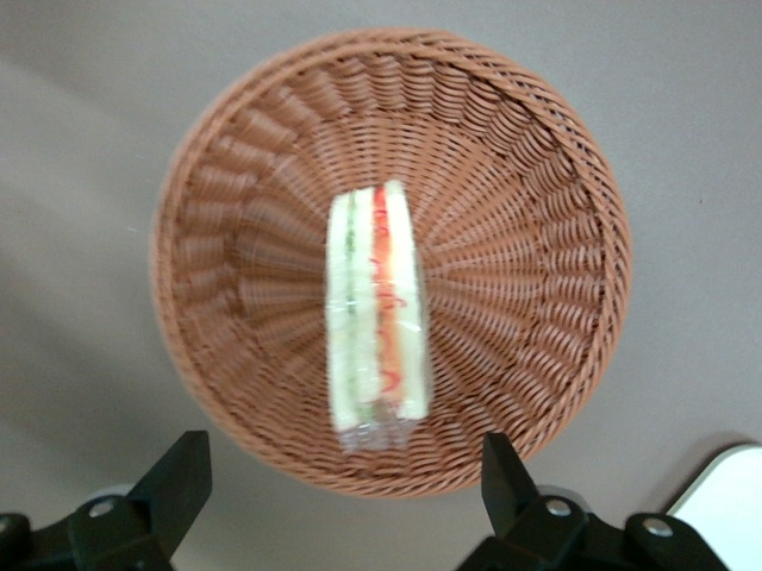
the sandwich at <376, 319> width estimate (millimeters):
52
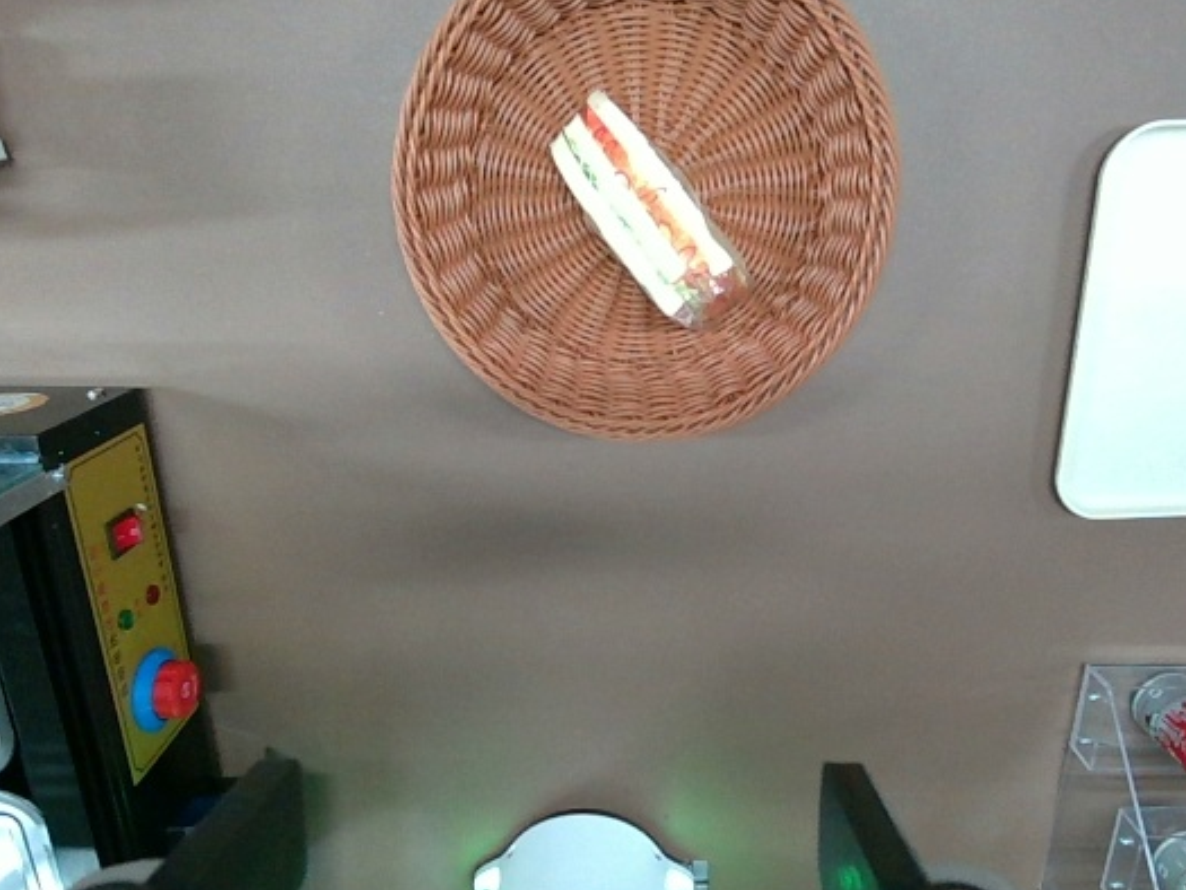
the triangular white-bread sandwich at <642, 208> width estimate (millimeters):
53
